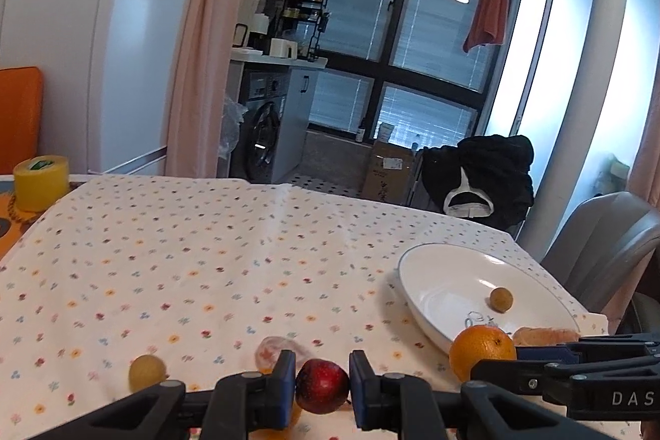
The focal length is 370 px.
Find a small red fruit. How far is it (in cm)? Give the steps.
Location: (322, 386)
Endpoints: (316, 414), (328, 361)
Size in pixels = √((328 − 316)² + (414 − 361)²) = 54 px
True size ≈ 2.0 cm
Depth = focal length × true size / size in pixels = 370 × 2.0 / 54 = 13.7 cm
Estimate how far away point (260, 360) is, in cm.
24.7
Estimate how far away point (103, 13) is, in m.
0.61
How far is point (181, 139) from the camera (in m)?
1.12
